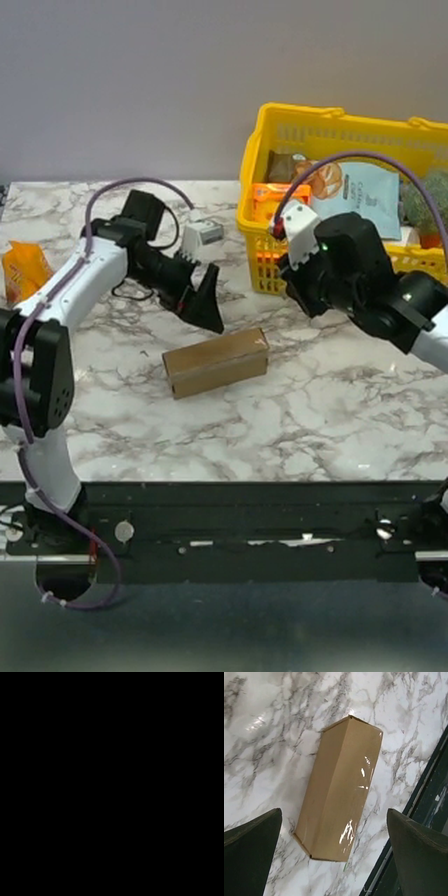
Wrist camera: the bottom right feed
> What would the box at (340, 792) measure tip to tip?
7.1 inches
